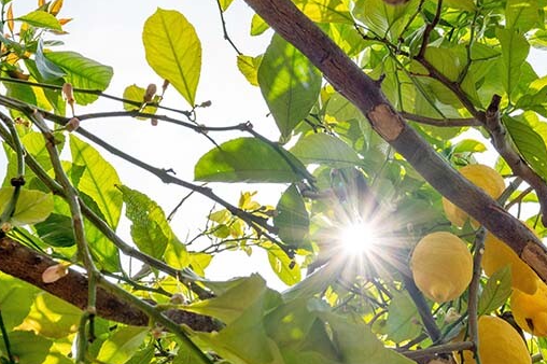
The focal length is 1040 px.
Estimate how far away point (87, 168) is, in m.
0.868
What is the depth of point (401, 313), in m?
1.030
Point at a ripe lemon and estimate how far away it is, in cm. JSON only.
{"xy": [500, 360], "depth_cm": 91.9}
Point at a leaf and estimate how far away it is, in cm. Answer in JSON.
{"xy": [248, 163], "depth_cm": 88.5}
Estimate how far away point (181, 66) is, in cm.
84.7
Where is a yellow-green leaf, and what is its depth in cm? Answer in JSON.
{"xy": [173, 51], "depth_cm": 84.5}
